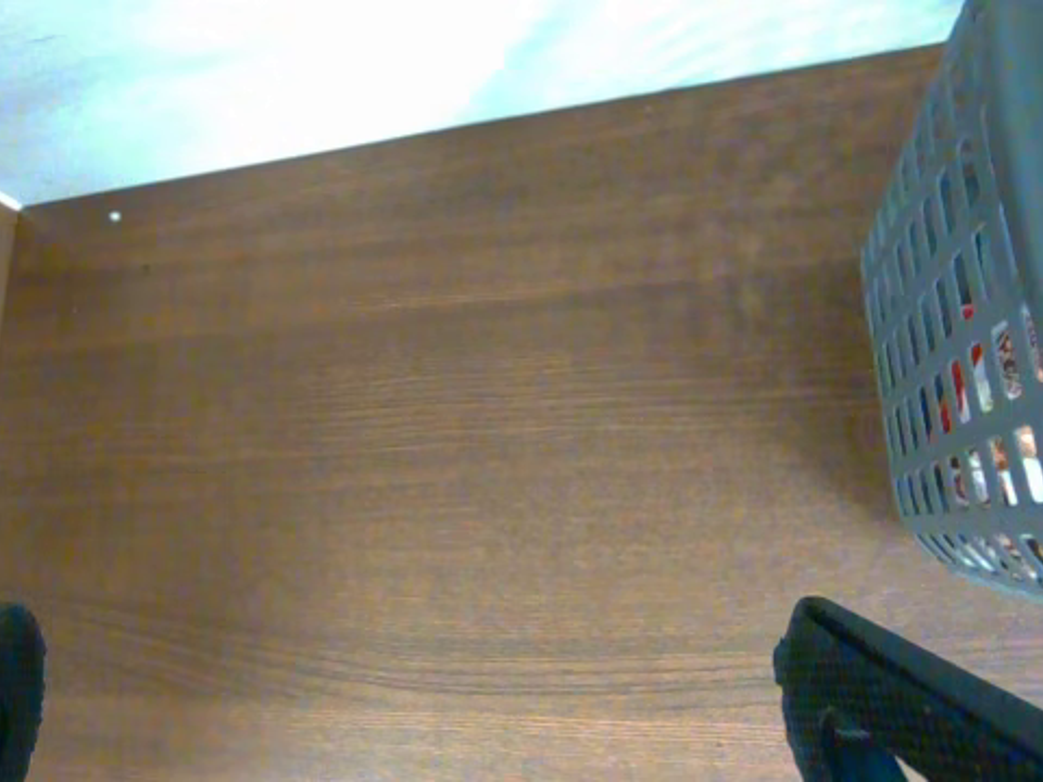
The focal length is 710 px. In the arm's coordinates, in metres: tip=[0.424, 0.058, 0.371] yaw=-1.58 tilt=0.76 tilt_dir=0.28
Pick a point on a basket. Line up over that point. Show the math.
Basket: at (996, 185)
Where the gripper would land: (590, 599)
Offset right in the image ≈ 0.140 m
Offset up in the image ≈ 0.123 m
Image right, in the arm's axes = (cos(yaw), sin(yaw)) = (cos(-1.58), sin(-1.58)) = (-0.009, -1.000)
Image up, in the arm's axes = (-sin(yaw), cos(yaw)) = (1.000, -0.009)
Move = offset right × image right + offset up × image up = 0.140 × (-0.009, -1.000) + 0.123 × (1.000, -0.009) = (0.122, -0.141) m
Target = tip + move = (0.424, 0.058) + (0.122, -0.141) = (0.546, -0.083) m
Distance to move = √(0.122² + (-0.141)²) = 0.186 m
Lined up before moving (within 0.02 m)? 0.186 ≥ 0.02, so no
